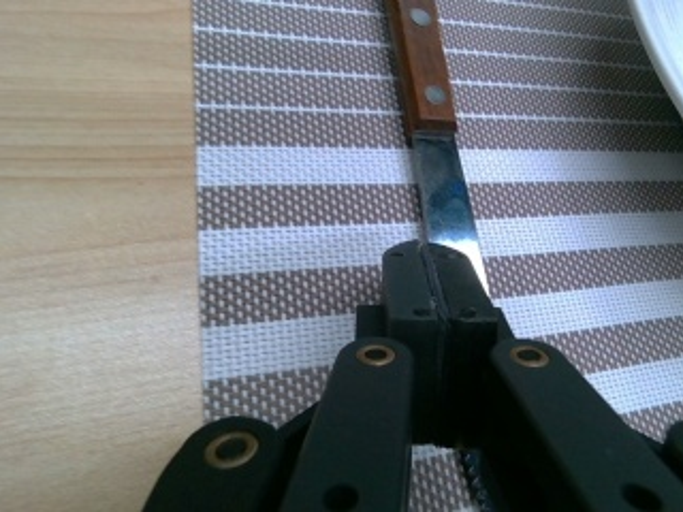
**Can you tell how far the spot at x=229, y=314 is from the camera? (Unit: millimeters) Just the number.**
105

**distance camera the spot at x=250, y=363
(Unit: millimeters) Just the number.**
102

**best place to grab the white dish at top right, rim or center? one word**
Rim

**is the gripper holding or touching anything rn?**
The jaws are closed and overlap the knife blade in view, but it isn't clear whether they're actually touching it.

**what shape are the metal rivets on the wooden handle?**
They are round.

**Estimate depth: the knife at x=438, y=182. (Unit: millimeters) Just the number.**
124

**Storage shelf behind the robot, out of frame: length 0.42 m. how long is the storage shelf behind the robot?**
The storage shelf is 0.42 m long.

